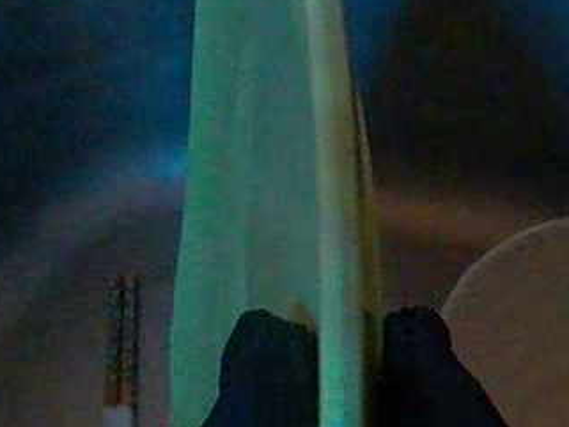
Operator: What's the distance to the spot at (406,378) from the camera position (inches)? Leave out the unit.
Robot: 2.9
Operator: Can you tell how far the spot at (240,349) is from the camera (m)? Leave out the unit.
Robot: 0.084
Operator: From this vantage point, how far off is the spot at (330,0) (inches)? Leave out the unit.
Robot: 2.8
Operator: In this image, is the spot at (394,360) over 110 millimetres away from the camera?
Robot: no
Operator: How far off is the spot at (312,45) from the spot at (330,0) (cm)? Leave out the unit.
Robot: 0.5
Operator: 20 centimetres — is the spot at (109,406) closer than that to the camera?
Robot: no
